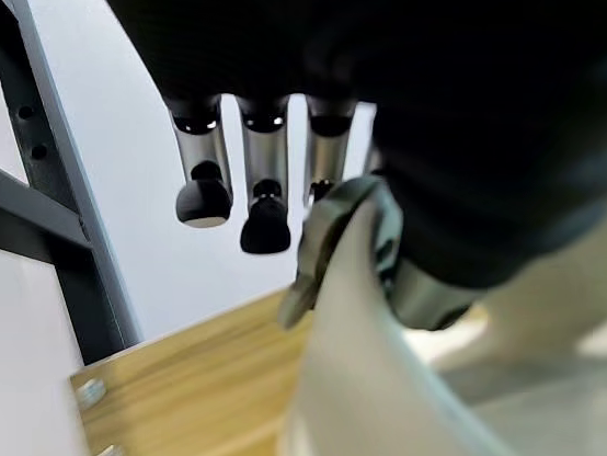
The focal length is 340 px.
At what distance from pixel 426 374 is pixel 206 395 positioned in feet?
0.331

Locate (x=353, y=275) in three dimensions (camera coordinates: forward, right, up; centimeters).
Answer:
(7.3, 1.1, -1.0)

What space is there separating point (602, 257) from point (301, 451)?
0.413 ft

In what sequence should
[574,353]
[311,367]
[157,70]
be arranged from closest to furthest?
1. [157,70]
2. [311,367]
3. [574,353]

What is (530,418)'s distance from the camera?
0.108 meters

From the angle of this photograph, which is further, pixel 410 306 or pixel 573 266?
pixel 573 266

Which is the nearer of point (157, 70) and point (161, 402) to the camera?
point (157, 70)

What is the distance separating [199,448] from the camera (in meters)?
0.126

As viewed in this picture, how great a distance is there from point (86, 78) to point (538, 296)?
0.288m

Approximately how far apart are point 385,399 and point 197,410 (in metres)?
0.095

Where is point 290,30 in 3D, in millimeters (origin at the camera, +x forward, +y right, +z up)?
(47, -2, 26)

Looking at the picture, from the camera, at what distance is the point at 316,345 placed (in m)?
0.083

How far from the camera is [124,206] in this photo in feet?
0.697

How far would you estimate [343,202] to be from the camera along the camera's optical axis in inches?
3.32

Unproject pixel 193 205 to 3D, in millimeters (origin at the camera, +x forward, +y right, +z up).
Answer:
(125, -39, 8)

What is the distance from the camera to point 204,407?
131mm

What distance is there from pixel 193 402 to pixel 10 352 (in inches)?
2.96

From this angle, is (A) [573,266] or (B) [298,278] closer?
(B) [298,278]

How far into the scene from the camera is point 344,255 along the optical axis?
0.250 ft

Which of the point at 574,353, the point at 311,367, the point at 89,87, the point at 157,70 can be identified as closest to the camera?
the point at 157,70

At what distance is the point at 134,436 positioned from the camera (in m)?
0.129

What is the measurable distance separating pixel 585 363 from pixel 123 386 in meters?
0.176

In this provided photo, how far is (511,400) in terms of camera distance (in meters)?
0.113
